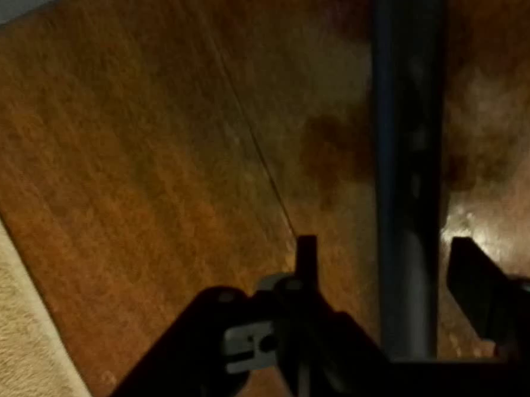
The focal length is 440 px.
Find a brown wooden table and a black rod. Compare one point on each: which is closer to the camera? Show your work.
Brown wooden table: at (157, 178), depth ≈ 19.9 cm
Black rod: at (409, 178), depth ≈ 15.6 cm
Compare the depths: 15.6 < 19.9
Answer: black rod
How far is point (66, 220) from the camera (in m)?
0.22
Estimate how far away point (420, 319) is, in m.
0.18
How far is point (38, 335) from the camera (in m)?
0.25
